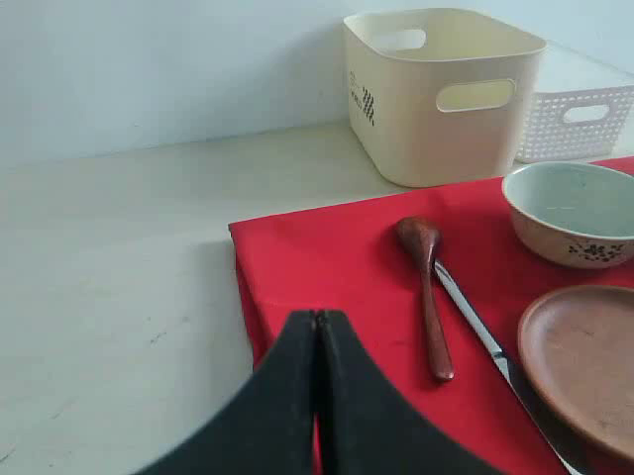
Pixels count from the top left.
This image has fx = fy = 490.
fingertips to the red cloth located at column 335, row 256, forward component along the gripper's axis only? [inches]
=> 11.1 inches.
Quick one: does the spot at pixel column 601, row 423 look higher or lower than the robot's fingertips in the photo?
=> Lower.
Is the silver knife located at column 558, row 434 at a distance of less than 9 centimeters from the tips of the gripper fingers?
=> No.
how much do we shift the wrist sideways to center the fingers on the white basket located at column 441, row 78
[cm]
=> Right: 11.4 centimeters.
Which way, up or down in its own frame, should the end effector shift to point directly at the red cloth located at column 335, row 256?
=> Down.
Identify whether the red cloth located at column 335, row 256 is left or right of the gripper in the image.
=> Right.
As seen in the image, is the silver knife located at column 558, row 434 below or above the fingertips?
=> Below.
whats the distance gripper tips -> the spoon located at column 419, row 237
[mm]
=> 316 millimeters.
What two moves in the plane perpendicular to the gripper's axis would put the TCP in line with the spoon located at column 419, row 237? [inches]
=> Right: 3.5 inches, then down: 3.7 inches.
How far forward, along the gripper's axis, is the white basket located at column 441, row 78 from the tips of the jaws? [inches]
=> 14.4 inches.
